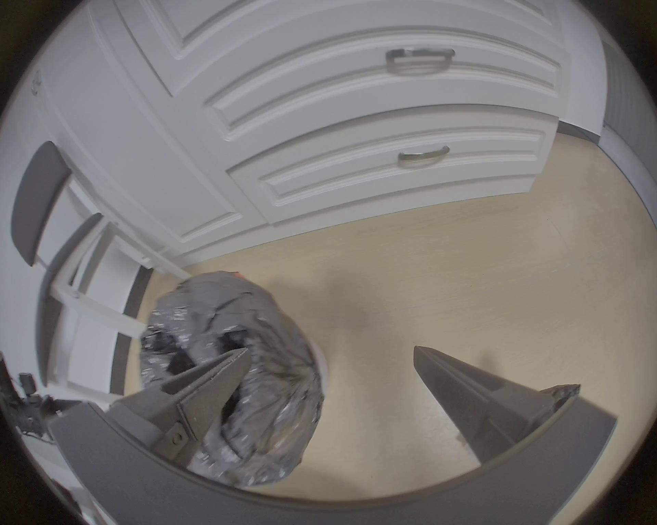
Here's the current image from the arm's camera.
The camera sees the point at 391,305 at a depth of 13.4 in.
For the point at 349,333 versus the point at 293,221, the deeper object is the point at 293,221.
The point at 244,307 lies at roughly 5.4 in from the camera.
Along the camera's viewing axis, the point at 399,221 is 17.1 in out.
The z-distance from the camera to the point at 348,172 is 13.5 in.
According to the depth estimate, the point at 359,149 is 11.8 in from the camera.
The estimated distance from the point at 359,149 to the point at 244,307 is 12.9 in.
